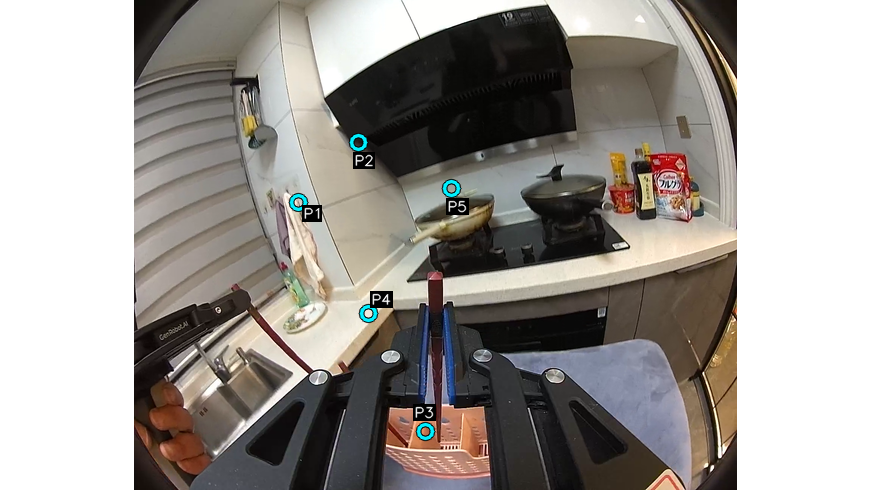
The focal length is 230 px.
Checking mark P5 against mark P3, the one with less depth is mark P3.
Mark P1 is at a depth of 75.1 centimetres.
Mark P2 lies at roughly 93.5 centimetres from the camera.
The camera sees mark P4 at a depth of 70.7 centimetres.
